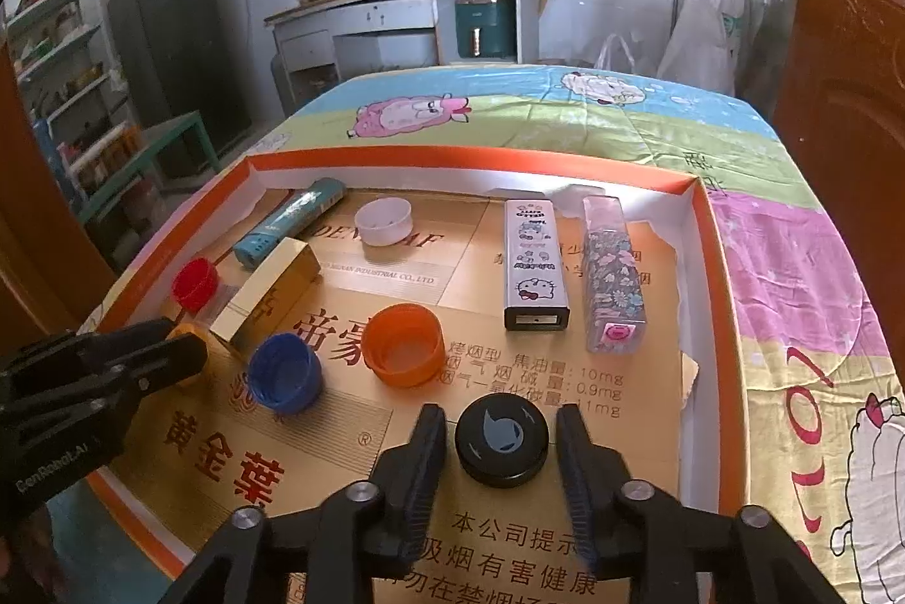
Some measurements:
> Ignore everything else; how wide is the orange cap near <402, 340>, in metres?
0.030
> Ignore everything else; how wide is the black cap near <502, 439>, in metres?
0.028
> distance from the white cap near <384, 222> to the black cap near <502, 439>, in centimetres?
13.3
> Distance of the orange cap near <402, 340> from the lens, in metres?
0.148
